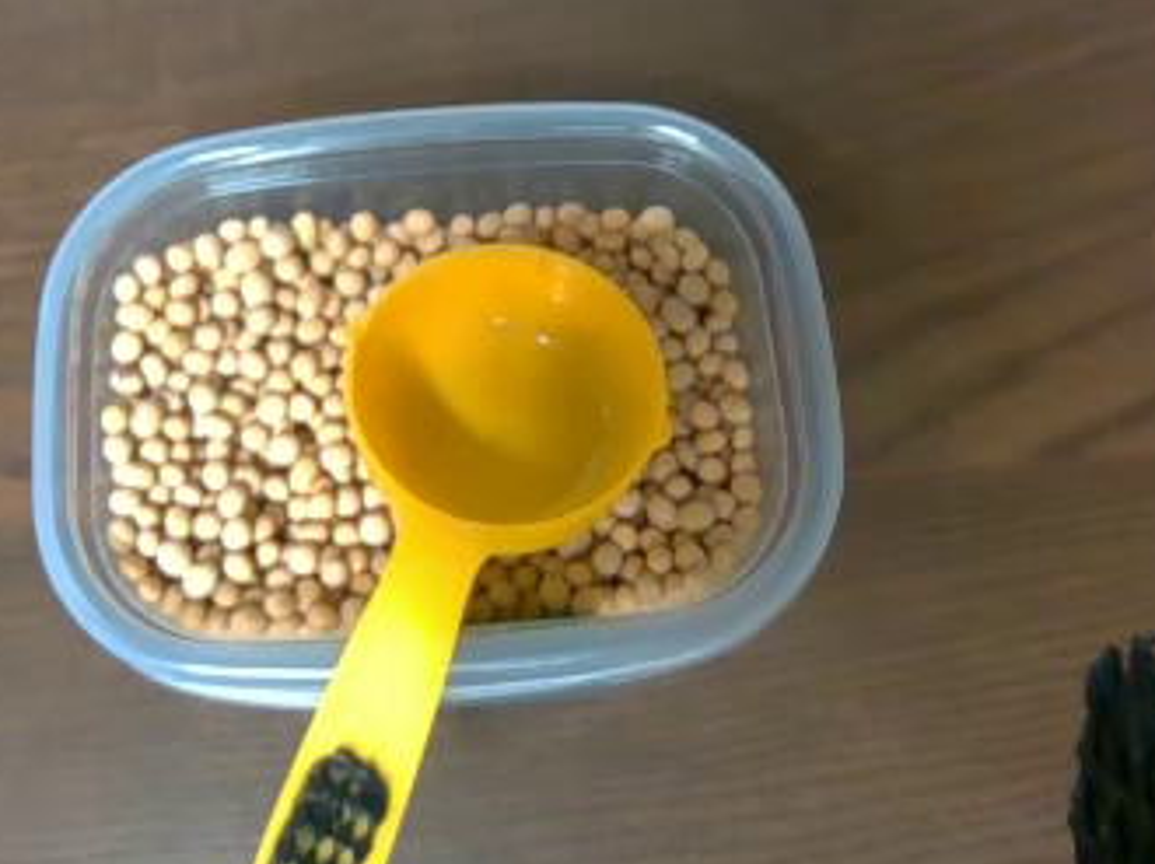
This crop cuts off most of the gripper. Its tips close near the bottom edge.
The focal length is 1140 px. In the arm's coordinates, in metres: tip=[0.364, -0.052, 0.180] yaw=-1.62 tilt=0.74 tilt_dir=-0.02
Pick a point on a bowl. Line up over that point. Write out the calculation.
Bowl: at (467, 159)
Spot straight below the gripper: (495, 794)
Offset right in the image ≈ -0.005 m
Offset up in the image ≈ 0.131 m
Image right, in the arm's axes = (cos(yaw), sin(yaw)) = (cos(-1.62), sin(-1.62)) = (-0.049, -0.999)
Image up, in the arm's axes = (-sin(yaw), cos(yaw)) = (0.999, -0.049)
Move = offset right × image right + offset up × image up = -0.005 × (-0.049, -0.999) + 0.131 × (0.999, -0.049) = (0.131, -0.001) m
Goal = tip + move = (0.364, -0.052) + (0.131, -0.001) = (0.495, -0.053) m
Length of the move = √(0.131² + (-0.001)²) = 0.131 m
Already lined up (within 0.02 m)? 0.131 ≥ 0.02, so no
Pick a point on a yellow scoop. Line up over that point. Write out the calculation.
Yellow scoop: at (505, 369)
Spot straight below the gripper: (495, 794)
Offset right in the image ≈ 0.003 m
Offset up in the image ≈ 0.087 m
Image right, in the arm's axes = (cos(yaw), sin(yaw)) = (cos(-1.62), sin(-1.62)) = (-0.049, -0.999)
Image up, in the arm's axes = (-sin(yaw), cos(yaw)) = (0.999, -0.049)
Move = offset right × image right + offset up × image up = 0.003 × (-0.049, -0.999) + 0.087 × (0.999, -0.049) = (0.087, -0.007) m
Goal = tip + move = (0.364, -0.052) + (0.087, -0.007) = (0.451, -0.059) m
Length of the move = √(0.087² + (-0.007)²) = 0.087 m
Already lined up (within 0.02 m)? 0.087 ≥ 0.02, so no
